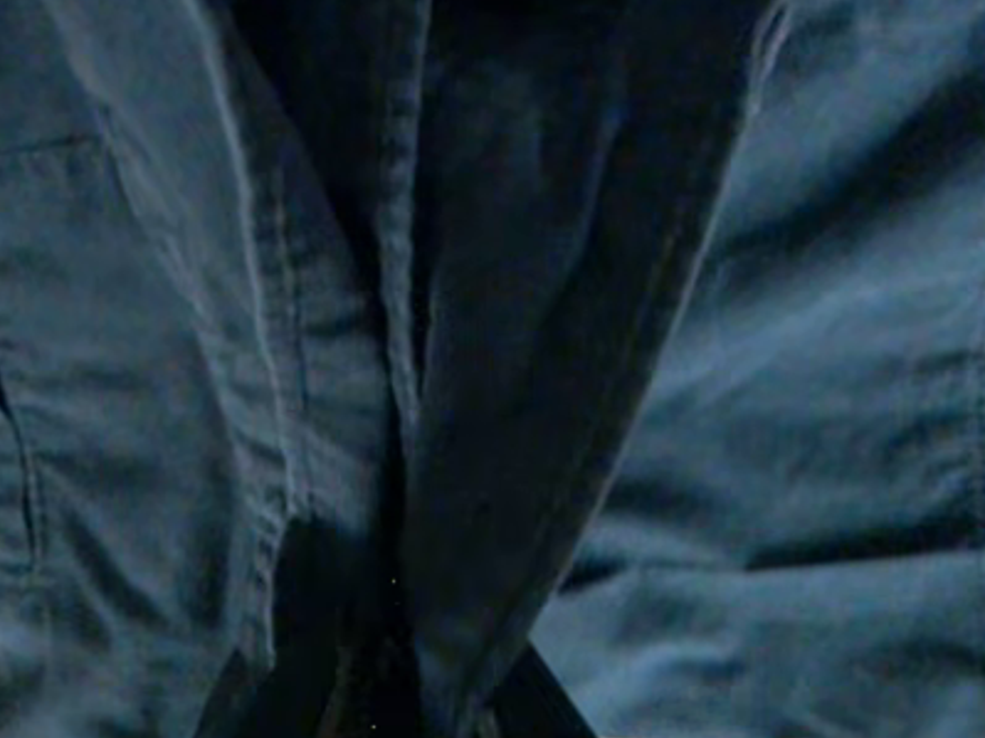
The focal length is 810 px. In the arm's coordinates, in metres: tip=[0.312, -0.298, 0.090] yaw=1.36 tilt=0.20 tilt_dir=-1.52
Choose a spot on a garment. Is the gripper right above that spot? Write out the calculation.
Garment: at (6, 183)
Going straight down, the gripper lands at: (500, 295)
Gap right in the picture ≈ -0.120 m
Gap up in the picture ≈ 0.015 m
Picture right, in the arm's axes = (cos(yaw), sin(yaw)) = (cos(1.36), sin(1.36)) = (0.209, 0.978)
Picture up, in the arm's axes = (-sin(yaw), cos(yaw)) = (-0.978, 0.209)
Move = gap right × picture right + gap up × picture up = -0.120 × (0.209, 0.978) + 0.015 × (-0.978, 0.209) = (-0.040, -0.114) m
Target = tip + move = (0.312, -0.298) + (-0.040, -0.114) = (0.272, -0.412) m
Distance to move = √((-0.040)² + (-0.114)²) = 0.121 m
Lined up (within 0.02 m)? 0.121 ≥ 0.02, so no
